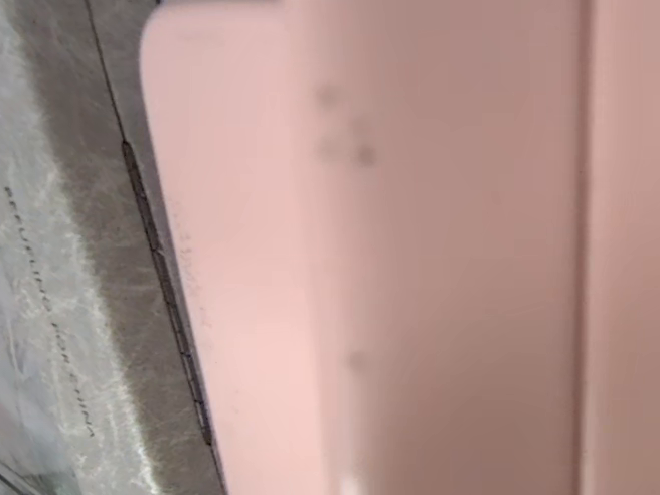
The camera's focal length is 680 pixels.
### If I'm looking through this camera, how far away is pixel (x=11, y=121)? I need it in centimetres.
It's roughly 19.7 centimetres from the lens.

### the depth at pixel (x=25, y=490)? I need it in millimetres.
Maybe 510 millimetres.

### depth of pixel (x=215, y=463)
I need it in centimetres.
Pixel (x=215, y=463) sits about 20.6 centimetres away.

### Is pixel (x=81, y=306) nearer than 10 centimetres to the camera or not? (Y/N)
N.

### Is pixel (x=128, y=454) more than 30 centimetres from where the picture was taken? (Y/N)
N.

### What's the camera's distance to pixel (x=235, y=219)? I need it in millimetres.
Its depth is about 132 millimetres.

